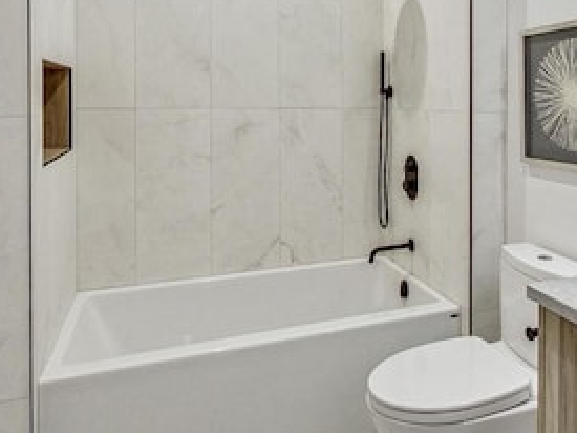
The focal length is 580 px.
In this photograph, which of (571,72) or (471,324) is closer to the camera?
(571,72)

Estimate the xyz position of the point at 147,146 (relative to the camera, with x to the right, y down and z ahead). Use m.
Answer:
(-0.65, -0.35, 2.87)

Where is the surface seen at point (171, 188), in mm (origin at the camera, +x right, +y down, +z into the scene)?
(-547, -152, 2937)

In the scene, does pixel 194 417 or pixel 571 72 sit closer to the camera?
pixel 571 72

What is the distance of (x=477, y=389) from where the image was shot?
1.71 metres

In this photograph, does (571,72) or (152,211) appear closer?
(571,72)

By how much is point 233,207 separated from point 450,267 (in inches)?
45.2

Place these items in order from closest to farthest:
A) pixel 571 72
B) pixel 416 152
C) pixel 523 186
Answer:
pixel 571 72 → pixel 523 186 → pixel 416 152

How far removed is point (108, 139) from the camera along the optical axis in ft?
9.24

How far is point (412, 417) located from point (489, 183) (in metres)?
1.05

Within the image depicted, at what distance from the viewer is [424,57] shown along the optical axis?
259cm

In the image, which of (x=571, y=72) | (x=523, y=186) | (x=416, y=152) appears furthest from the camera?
(x=416, y=152)

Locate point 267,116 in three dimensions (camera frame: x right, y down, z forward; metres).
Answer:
(-0.09, -0.52, 2.98)

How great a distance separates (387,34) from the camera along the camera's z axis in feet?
9.86

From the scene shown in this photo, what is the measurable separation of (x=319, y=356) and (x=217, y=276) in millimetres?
928

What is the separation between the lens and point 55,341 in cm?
237

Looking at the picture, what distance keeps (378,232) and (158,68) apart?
56.2 inches

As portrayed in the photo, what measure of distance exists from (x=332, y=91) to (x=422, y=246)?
3.13 feet

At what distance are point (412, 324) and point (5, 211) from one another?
4.94ft

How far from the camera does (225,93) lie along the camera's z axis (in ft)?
9.56

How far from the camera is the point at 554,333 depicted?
1264 millimetres

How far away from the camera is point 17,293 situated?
1895mm

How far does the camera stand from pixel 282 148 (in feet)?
9.95
